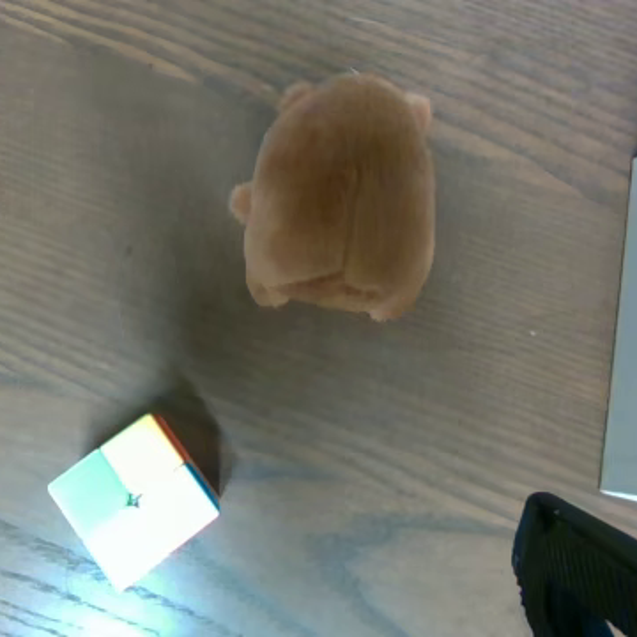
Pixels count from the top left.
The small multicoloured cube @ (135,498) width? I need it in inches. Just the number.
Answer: 2.0
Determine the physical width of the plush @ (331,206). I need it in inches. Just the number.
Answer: 3.9
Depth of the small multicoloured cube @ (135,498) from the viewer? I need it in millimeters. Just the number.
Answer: 224
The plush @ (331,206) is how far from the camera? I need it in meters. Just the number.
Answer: 0.227
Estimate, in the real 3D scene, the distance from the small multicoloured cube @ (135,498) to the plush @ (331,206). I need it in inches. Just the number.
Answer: 5.4
